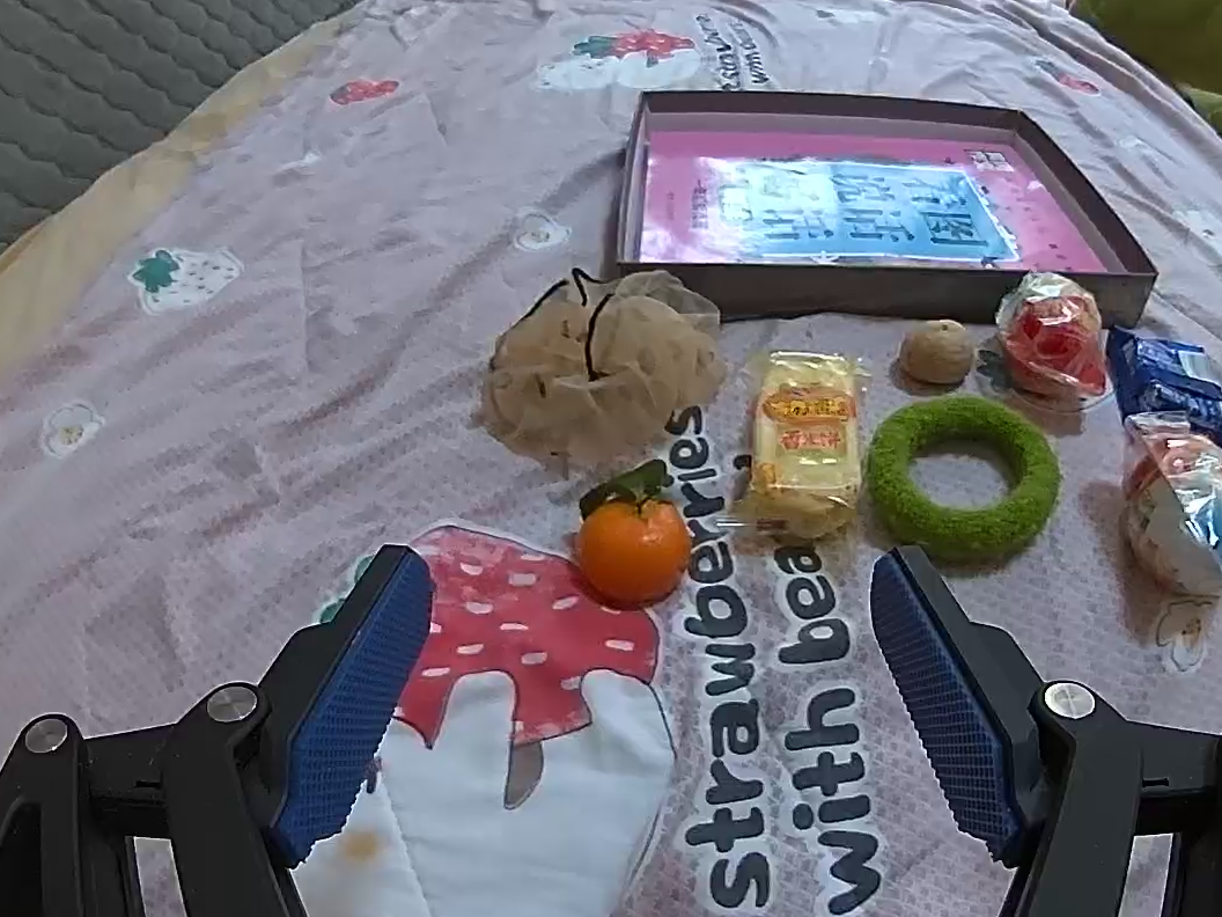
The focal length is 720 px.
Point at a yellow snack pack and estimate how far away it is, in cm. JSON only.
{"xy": [807, 444], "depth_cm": 25.5}
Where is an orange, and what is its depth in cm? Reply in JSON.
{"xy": [633, 547], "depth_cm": 22.7}
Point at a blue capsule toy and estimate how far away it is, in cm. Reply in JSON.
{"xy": [1189, 518], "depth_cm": 18.6}
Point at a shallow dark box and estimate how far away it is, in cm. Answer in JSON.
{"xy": [949, 291], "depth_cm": 33.5}
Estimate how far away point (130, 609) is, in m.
0.211
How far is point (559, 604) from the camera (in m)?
0.230
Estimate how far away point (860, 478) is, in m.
0.262
